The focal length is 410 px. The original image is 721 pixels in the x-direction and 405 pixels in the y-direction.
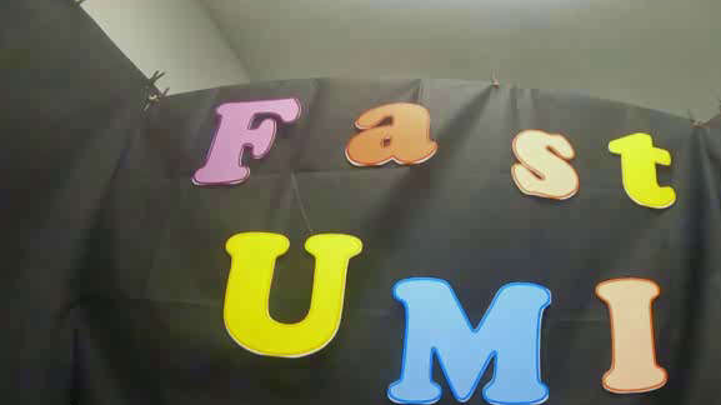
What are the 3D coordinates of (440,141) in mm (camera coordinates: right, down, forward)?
(204, -192, 1083)

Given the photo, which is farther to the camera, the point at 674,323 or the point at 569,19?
the point at 569,19

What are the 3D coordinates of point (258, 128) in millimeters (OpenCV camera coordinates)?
(-310, -270, 1209)

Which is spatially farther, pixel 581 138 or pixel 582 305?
pixel 581 138

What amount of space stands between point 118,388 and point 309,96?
1.09 m

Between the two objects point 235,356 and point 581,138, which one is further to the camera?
point 581,138

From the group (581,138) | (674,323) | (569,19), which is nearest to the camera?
(674,323)

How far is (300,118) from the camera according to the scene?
1.20 meters

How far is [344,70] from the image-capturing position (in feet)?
9.05

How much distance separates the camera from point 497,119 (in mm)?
1108

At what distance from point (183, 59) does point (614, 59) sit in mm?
2510

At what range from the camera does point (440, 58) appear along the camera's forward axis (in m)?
2.48

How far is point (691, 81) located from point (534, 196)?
206.6 cm

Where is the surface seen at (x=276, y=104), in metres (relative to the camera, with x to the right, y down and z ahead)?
(-0.265, -0.360, 1.238)

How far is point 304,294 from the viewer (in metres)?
0.93

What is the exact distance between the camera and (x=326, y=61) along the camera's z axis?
8.974 ft

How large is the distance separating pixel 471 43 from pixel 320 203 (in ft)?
6.18

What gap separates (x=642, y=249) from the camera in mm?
838

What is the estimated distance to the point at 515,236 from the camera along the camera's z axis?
0.91 m

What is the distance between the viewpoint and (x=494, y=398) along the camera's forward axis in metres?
0.73

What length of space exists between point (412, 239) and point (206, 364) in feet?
1.98

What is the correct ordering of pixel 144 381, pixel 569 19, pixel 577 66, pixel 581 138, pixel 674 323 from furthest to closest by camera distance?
pixel 577 66 > pixel 569 19 > pixel 581 138 > pixel 144 381 > pixel 674 323

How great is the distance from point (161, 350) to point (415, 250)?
70.0 cm
